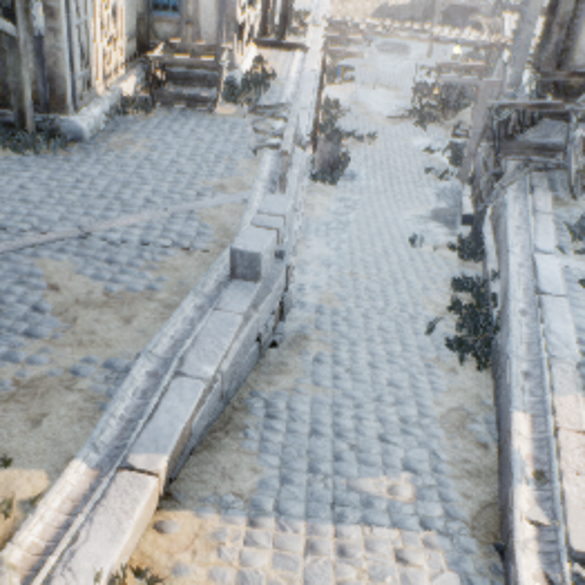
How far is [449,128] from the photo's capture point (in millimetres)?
30301

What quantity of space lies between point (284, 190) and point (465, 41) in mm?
18599

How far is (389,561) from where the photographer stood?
555cm

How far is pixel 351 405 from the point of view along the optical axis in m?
8.23

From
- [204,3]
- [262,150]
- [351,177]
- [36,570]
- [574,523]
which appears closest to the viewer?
[36,570]

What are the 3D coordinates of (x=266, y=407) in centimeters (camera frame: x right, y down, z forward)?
(-29, 133, 794)

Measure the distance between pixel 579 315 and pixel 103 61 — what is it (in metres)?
10.9

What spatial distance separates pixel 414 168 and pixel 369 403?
17951 mm

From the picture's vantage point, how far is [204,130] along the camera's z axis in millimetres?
15067

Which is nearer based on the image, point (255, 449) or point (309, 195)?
point (255, 449)

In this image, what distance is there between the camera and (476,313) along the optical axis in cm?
1132

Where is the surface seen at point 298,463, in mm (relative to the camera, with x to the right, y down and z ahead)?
(52, 1699, 6856)

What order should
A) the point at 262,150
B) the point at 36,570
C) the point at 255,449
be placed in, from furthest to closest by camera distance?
the point at 262,150
the point at 255,449
the point at 36,570

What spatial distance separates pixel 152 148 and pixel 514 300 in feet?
24.7

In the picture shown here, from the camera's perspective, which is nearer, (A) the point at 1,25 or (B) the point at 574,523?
(B) the point at 574,523

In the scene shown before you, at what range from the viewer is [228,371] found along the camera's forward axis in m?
7.64

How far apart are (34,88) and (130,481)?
10.0 meters

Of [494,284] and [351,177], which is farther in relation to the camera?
[351,177]

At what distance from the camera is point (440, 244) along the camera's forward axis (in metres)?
16.8

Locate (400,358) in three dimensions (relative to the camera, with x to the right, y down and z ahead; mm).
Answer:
(1475, 948, 9794)

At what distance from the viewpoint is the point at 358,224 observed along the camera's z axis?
59.1ft

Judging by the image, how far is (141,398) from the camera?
681 centimetres

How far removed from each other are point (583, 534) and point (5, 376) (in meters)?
5.48
